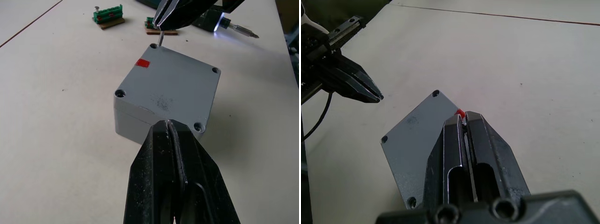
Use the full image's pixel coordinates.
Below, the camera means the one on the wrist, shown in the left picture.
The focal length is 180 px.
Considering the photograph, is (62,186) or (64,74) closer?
(62,186)

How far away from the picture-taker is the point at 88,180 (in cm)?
15.4

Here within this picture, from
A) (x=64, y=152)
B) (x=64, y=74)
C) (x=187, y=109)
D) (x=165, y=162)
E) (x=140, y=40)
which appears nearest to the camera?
(x=165, y=162)

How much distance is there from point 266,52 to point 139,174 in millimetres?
330

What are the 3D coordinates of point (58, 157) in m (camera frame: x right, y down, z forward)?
(-0.081, 0.041, 0.161)

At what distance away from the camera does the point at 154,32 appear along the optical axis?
0.279m

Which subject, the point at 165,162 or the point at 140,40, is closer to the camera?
the point at 165,162

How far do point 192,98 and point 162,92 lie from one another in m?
0.025

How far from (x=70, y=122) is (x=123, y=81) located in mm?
76

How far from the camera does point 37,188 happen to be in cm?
14.6

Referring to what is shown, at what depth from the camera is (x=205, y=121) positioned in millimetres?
134

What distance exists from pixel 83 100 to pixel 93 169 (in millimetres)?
77

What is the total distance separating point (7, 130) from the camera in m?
0.168

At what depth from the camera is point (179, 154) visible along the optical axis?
67mm

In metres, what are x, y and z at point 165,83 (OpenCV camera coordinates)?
(0.013, -0.023, 0.151)

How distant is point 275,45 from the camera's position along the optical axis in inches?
12.41

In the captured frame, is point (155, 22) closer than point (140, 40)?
Yes

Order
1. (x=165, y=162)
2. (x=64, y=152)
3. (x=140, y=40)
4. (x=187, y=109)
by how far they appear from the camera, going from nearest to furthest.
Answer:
(x=165, y=162)
(x=187, y=109)
(x=64, y=152)
(x=140, y=40)

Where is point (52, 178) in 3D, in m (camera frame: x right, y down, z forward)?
(-0.081, 0.056, 0.151)

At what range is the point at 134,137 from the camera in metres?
0.170

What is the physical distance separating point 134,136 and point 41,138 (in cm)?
8.6

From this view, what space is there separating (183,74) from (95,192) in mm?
123

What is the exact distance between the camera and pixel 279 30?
0.344m
